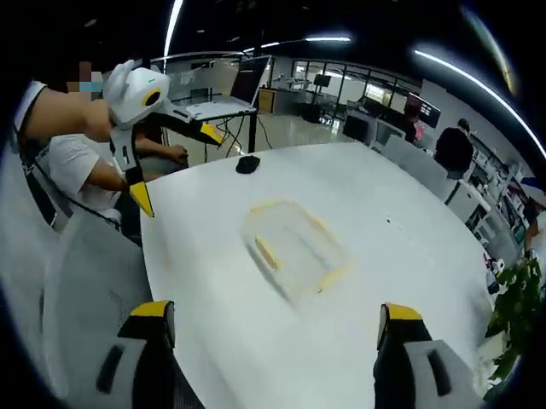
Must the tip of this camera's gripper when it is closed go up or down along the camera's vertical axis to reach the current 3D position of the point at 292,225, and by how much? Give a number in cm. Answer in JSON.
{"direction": "up", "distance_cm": 3.6}

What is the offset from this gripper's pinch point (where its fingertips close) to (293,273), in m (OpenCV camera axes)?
(0.025, 0.047, 0.183)

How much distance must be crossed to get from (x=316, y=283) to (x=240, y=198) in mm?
270

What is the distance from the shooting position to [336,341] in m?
0.22

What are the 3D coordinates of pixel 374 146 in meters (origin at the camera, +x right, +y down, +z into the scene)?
(1.224, -0.845, 1.809)

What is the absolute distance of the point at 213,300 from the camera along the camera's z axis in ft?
0.84

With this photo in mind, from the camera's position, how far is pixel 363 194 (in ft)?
1.76

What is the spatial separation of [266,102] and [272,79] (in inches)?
40.91

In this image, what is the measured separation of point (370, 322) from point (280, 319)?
0.539ft

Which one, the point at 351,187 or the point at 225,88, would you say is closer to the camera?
the point at 351,187

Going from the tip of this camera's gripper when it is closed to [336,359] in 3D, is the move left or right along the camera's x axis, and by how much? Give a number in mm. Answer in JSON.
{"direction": "right", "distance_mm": 85}

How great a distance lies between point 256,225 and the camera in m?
0.39

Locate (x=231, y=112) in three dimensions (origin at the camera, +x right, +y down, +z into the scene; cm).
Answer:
(-16.1, -40.5, 59.8)

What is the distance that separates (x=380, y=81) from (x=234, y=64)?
417.8 cm

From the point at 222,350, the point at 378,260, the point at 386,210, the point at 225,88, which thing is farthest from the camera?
the point at 225,88

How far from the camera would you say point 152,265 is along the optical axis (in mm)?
277

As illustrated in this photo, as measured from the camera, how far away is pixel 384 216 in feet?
1.54

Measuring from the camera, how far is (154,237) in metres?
0.32

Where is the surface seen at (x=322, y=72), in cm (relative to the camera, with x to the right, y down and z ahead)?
(150.0, -437.3, 401.2)

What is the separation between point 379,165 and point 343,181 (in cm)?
37.0

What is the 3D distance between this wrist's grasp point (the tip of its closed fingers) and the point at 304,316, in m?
0.17

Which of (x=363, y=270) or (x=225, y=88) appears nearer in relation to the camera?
(x=363, y=270)

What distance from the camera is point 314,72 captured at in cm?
409.0

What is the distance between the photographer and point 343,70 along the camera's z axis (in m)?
3.68

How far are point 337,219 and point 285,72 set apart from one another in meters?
5.79

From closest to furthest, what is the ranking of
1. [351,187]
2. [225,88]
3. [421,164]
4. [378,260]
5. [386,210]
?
[378,260]
[386,210]
[351,187]
[421,164]
[225,88]
